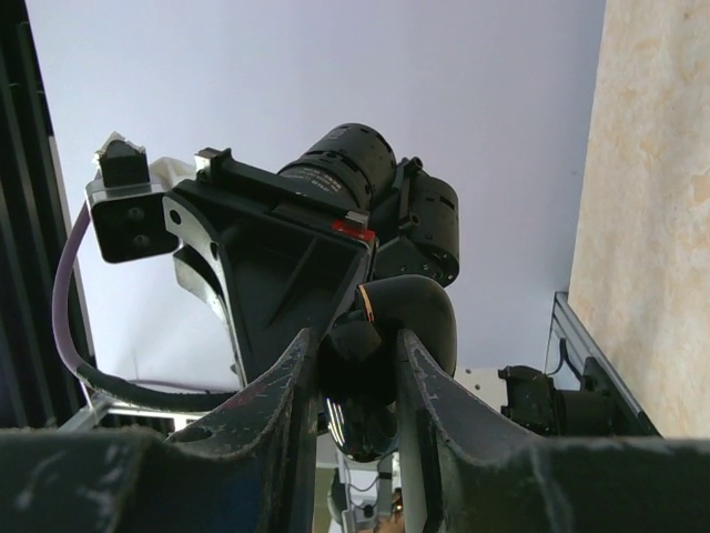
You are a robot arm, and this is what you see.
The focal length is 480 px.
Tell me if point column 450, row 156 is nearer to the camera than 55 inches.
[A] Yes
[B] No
A
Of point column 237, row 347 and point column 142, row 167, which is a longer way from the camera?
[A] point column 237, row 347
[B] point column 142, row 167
B
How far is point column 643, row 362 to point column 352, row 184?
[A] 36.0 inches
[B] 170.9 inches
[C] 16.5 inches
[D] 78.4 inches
C
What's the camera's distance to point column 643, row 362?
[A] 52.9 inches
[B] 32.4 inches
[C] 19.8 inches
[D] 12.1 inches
C
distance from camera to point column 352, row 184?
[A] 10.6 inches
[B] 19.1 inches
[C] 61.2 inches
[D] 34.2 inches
A
